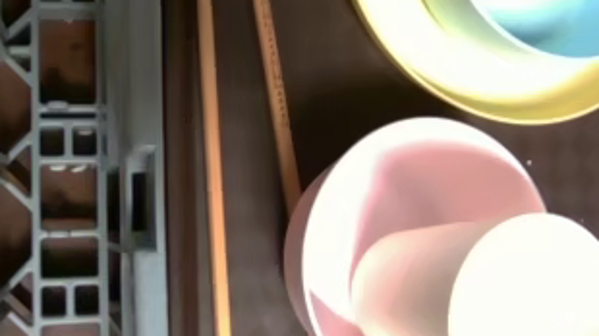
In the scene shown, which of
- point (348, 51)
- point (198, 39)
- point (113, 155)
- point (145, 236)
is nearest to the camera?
point (145, 236)

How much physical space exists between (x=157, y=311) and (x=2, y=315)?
108mm

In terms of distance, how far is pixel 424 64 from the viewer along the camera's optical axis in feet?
1.054

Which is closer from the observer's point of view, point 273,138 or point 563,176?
point 273,138

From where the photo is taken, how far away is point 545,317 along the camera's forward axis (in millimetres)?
231

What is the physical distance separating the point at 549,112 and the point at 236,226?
0.163m

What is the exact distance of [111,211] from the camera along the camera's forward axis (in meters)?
0.259

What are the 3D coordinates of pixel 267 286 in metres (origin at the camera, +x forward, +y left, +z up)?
(0.291, 0.016, -0.055)

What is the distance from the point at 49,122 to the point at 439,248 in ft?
0.528

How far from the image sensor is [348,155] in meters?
0.255

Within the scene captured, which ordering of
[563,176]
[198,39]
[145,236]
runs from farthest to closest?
[563,176] → [198,39] → [145,236]

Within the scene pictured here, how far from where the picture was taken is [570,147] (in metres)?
0.354

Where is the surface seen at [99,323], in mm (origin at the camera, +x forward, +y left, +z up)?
(252, 83, -65)

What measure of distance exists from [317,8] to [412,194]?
0.327 ft

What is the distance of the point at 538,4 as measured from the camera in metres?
0.347

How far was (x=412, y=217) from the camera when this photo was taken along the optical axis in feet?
1.027

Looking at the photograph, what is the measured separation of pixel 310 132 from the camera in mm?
304

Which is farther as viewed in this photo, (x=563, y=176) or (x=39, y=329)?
(x=563, y=176)

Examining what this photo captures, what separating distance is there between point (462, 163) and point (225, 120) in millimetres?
106

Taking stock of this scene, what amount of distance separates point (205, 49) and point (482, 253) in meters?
0.146

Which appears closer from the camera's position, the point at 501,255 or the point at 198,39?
the point at 501,255

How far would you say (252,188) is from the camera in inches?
11.47

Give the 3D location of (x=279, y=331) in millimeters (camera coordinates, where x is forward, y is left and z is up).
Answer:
(291, 10, -75)
